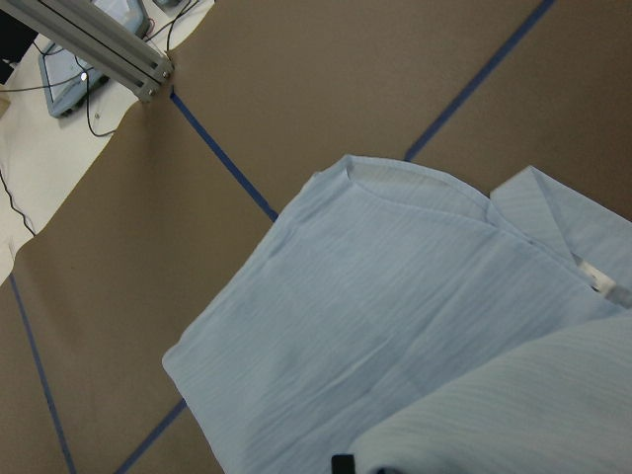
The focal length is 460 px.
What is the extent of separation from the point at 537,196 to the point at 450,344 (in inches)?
5.42

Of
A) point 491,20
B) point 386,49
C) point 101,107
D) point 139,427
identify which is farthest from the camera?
point 101,107

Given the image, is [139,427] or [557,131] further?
[139,427]

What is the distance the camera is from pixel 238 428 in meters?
0.447

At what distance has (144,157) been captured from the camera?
0.635m

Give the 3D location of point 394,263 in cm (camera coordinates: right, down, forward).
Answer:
(6.9, 2.5, 40.9)

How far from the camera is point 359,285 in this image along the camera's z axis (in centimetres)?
41.9

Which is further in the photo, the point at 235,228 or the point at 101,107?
the point at 101,107

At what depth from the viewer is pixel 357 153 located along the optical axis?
0.461 m

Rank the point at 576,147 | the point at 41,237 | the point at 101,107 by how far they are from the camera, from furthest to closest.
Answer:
the point at 101,107, the point at 41,237, the point at 576,147

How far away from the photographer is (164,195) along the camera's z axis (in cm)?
59.5

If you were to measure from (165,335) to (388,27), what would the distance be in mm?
423

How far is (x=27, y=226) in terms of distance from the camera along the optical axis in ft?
3.106

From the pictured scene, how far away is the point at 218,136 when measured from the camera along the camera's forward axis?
0.572 meters

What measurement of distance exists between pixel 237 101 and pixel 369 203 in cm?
24.5

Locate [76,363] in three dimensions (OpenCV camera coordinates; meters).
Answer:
(-0.316, 0.168, 0.598)

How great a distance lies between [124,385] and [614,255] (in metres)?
0.519

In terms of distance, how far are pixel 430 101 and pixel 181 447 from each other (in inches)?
17.06

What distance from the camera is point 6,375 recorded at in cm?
67.1

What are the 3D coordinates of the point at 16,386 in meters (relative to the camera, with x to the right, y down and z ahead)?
(-0.432, 0.217, 0.652)

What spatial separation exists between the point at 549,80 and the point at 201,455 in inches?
18.88

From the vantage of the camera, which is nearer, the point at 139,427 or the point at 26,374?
the point at 139,427

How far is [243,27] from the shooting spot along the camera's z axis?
0.601 meters
